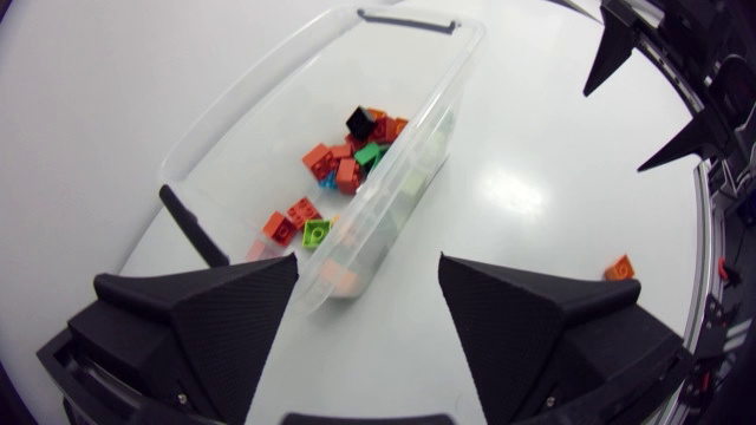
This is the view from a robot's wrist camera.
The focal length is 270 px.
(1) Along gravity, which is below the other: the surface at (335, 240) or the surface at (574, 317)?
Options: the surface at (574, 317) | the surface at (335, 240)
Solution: the surface at (335, 240)
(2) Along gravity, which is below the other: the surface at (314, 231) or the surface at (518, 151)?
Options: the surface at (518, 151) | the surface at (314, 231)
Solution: the surface at (518, 151)
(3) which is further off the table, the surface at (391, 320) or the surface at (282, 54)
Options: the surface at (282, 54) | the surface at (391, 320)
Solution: the surface at (282, 54)
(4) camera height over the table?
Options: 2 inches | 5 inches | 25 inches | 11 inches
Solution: 11 inches
